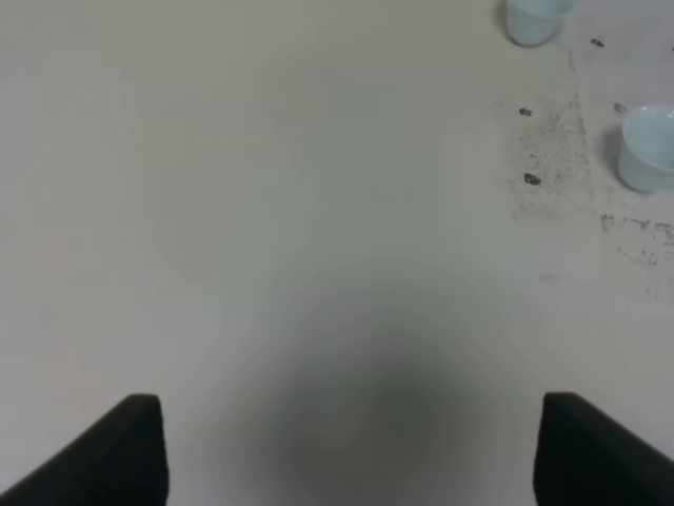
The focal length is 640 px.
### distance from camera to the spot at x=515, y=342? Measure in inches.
Approx. 13.7 inches

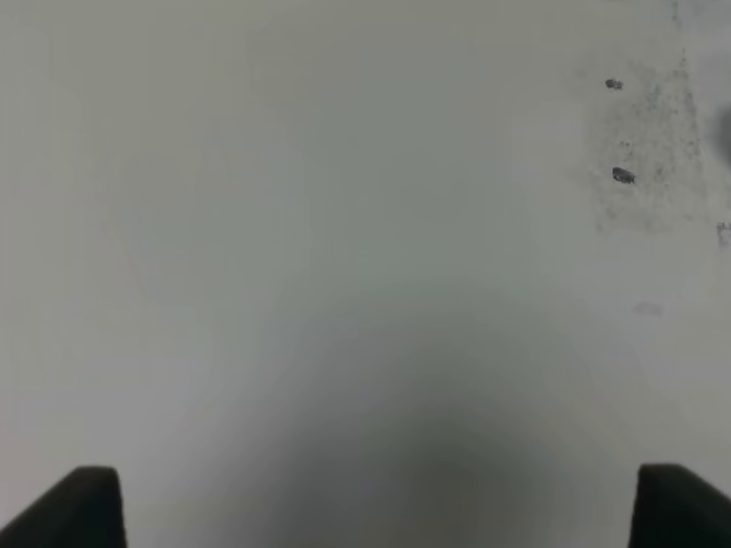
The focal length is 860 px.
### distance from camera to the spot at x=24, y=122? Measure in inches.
Approx. 15.7 inches

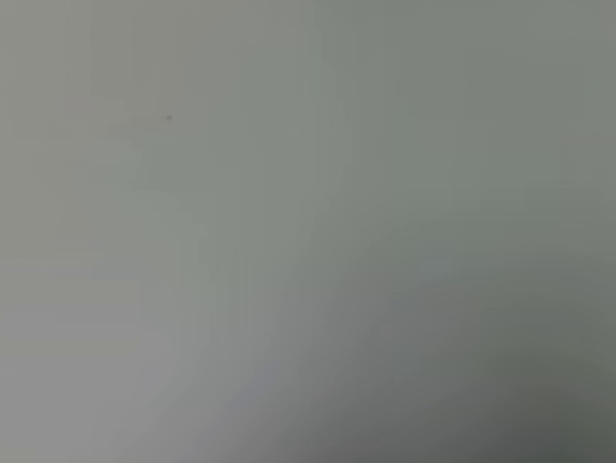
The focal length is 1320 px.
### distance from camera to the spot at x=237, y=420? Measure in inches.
Approx. 13.1 inches

